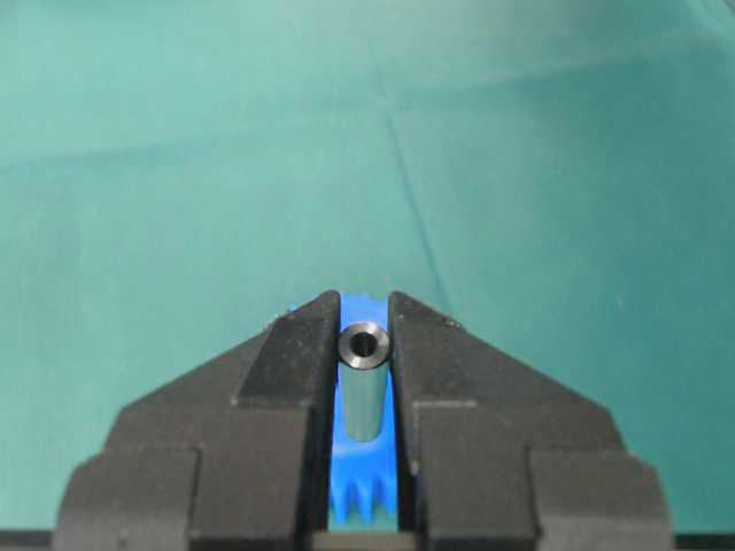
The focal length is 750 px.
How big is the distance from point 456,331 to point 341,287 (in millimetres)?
212

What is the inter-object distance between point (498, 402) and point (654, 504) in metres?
0.024

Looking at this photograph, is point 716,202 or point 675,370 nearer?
point 675,370

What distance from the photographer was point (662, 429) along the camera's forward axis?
0.297m

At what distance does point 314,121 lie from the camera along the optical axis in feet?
1.284

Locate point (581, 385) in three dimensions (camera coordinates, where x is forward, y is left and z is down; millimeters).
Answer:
(308, -90, 41)

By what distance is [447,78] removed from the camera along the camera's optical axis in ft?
1.341

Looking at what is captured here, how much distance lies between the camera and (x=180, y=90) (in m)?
0.405

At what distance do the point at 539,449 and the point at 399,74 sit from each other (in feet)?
1.159

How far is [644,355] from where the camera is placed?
315 mm

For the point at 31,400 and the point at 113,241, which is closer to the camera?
the point at 31,400

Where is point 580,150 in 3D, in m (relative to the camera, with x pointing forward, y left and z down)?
(0.380, -0.111, -0.069)

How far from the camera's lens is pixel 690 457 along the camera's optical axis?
0.291m

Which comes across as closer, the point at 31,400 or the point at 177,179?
the point at 31,400

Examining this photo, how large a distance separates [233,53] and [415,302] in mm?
320

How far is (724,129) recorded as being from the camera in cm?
38.7

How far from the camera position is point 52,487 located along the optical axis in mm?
285

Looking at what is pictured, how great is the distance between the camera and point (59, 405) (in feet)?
0.997

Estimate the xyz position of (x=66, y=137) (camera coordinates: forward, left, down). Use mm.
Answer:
(385, 153, -77)

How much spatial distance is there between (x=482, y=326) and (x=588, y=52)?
0.193 meters

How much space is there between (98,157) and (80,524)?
33.0 cm
